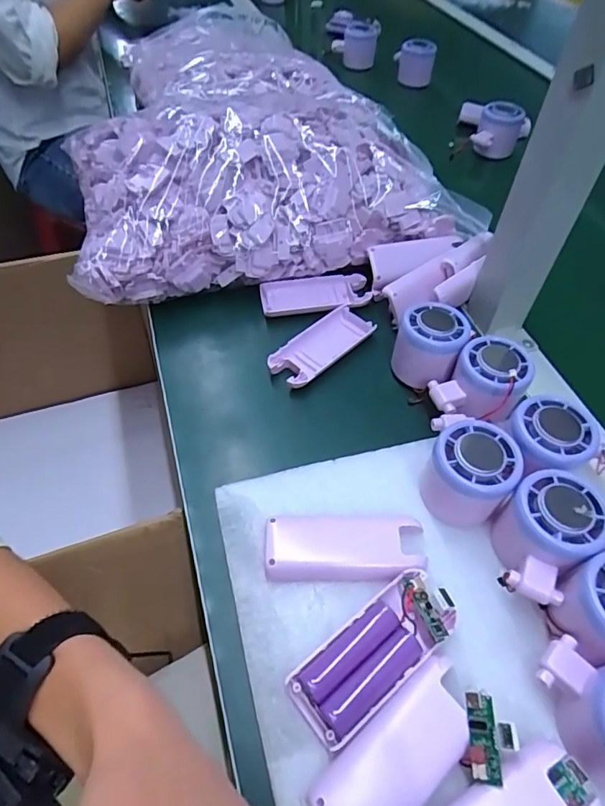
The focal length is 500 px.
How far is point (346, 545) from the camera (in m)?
0.325
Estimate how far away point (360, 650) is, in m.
0.278
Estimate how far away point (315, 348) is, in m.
0.448
